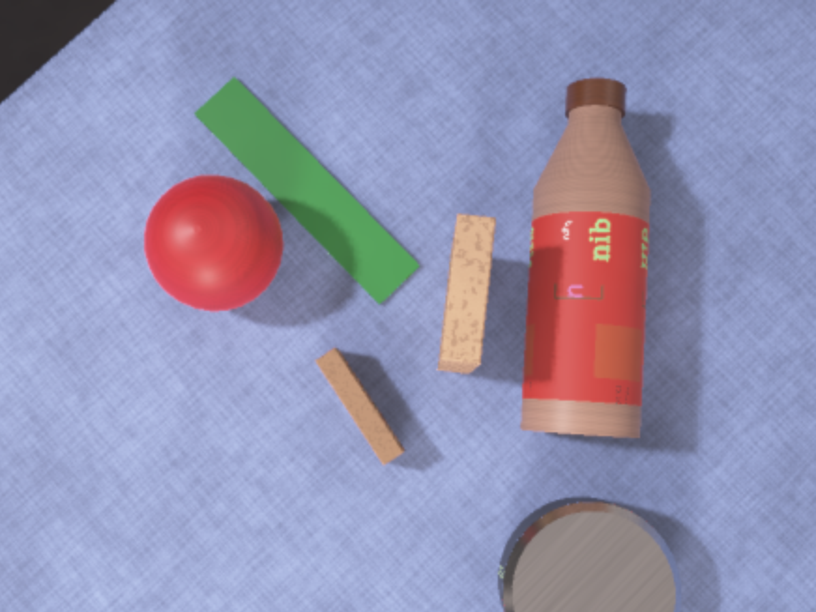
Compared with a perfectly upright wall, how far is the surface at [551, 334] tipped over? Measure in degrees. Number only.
47
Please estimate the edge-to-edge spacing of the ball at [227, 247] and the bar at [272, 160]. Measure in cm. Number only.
1.6
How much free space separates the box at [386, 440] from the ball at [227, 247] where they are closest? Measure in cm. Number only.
4.2
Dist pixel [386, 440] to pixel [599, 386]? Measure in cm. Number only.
10.7
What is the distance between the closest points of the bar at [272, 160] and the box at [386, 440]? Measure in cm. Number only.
3.2
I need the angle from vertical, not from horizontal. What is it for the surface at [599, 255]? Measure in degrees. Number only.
89
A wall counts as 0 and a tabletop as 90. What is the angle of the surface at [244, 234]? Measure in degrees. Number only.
52
